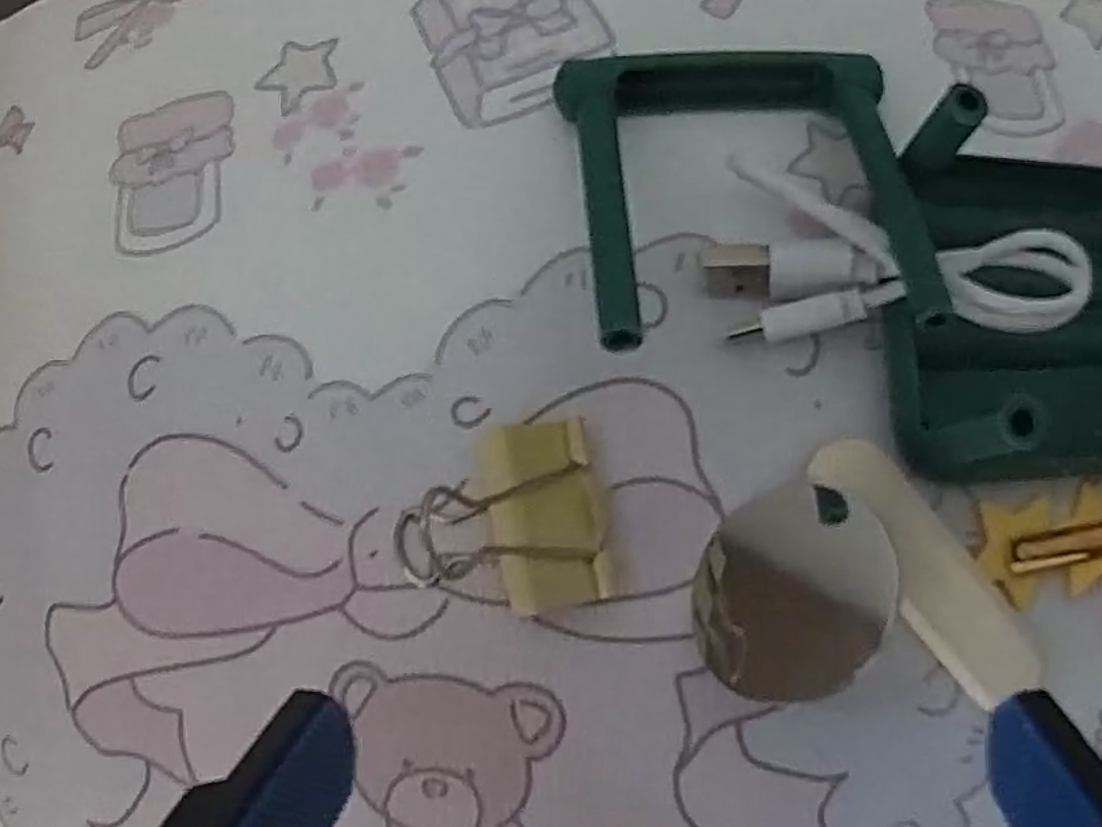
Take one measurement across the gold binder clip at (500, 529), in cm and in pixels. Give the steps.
Physical size ≈ 3.0 cm
Edge pixels: (487, 433), (512, 610)
Size in pixels = √((512 − 487)² + (610 − 433)²) = 179 px
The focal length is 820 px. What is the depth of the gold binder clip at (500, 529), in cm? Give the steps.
Depth = focal length × physical size ÷ size in pixels = 820 × 3.0 ÷ 179 = 13.7 cm
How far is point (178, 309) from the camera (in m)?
0.141
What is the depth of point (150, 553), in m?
0.138
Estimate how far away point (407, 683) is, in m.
0.140
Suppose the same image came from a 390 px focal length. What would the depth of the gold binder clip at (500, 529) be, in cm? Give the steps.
Depth = focal length × physical size ÷ size in pixels = 390 × 3.0 ÷ 179 = 6.5 cm
